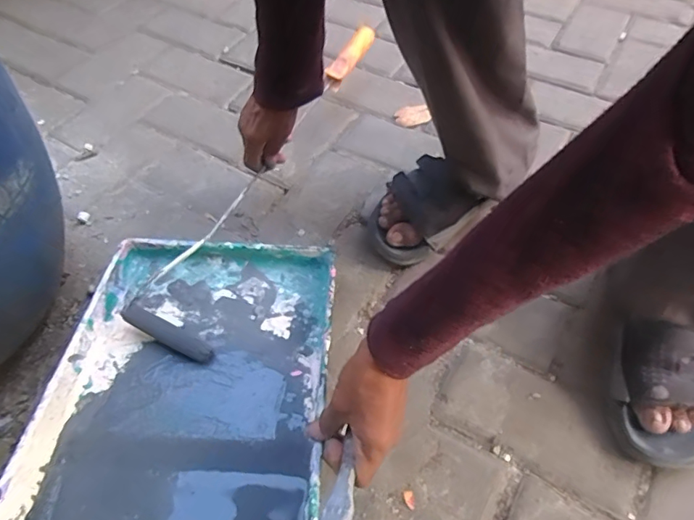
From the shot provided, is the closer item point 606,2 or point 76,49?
point 76,49

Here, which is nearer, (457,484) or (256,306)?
(457,484)

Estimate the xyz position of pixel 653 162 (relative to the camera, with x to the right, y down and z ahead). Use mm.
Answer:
(157, -50, 259)

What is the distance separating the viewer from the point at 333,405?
1.405ft

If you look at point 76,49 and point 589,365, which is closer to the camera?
point 589,365

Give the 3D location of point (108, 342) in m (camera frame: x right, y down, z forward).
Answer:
(-0.278, 0.096, 0.565)

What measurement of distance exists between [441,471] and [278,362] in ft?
0.685

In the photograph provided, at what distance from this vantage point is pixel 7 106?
0.471m

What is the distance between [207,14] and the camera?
1084 millimetres

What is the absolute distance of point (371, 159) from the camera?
78.0cm

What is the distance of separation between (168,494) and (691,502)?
517mm

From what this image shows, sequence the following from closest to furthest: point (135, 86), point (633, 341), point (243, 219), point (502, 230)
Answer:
1. point (502, 230)
2. point (633, 341)
3. point (243, 219)
4. point (135, 86)

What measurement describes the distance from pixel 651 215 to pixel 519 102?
0.334 metres

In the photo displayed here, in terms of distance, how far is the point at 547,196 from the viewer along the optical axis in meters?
0.309

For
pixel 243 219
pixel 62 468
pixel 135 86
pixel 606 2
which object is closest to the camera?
pixel 62 468

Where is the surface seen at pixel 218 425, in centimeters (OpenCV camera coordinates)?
(-13.5, 17.4, 51.4)

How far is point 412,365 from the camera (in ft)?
1.294

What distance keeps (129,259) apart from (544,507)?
0.557m

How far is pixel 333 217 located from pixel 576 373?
14.61 inches

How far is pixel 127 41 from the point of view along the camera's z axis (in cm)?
101.8

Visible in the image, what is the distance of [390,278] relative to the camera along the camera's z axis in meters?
0.658

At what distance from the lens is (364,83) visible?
899 mm

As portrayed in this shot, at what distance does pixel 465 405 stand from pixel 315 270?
243mm
